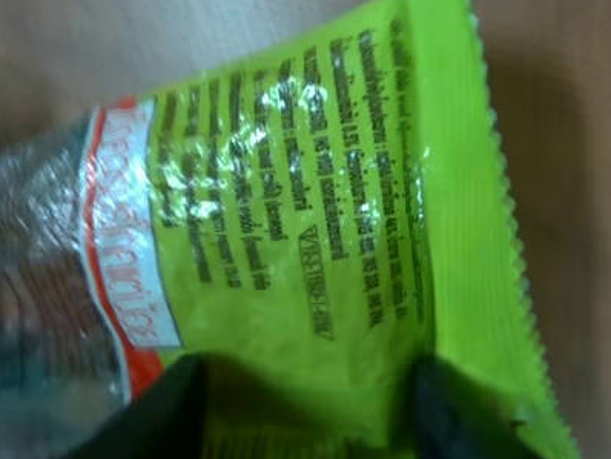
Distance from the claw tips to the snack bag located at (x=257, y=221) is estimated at 0.034 m.
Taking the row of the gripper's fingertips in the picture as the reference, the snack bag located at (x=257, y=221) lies above it.
